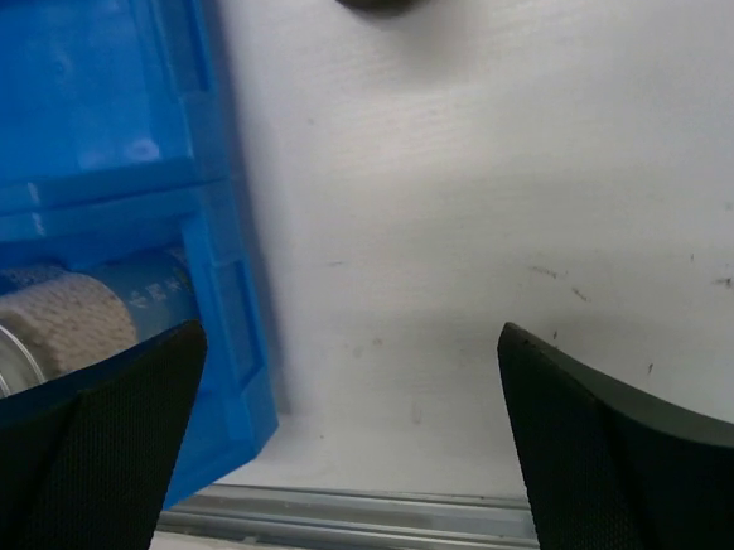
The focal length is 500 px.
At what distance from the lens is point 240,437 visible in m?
0.271

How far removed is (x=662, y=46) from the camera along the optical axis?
0.218 metres

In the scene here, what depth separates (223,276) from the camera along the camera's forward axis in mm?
258

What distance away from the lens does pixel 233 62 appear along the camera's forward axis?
0.272 m

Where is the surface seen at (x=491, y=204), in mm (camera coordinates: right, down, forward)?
(65, -36, 257)

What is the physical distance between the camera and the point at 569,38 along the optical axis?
227 millimetres

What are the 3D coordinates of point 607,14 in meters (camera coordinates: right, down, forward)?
(0.109, -0.118, 0.221)

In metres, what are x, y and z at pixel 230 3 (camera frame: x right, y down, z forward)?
(-0.074, -0.146, 0.264)

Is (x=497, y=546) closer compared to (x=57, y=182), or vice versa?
(x=57, y=182)

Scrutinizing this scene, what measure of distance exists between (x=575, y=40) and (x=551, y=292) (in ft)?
0.402

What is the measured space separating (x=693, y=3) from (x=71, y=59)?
1.085 ft

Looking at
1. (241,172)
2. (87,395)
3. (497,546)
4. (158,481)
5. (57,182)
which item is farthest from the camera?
(497,546)

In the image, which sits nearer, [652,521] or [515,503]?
[652,521]

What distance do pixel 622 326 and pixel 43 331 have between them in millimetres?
264

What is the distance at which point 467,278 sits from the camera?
0.889 feet

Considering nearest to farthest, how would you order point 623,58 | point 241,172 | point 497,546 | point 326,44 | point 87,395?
point 87,395
point 623,58
point 326,44
point 241,172
point 497,546

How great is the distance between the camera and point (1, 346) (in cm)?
16.9

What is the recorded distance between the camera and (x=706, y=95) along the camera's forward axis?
0.718 ft

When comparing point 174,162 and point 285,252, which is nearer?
point 174,162

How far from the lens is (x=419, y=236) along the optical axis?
272 mm

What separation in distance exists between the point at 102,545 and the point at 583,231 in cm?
23.4

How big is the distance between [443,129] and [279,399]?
198 mm

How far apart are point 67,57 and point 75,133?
4.4 cm
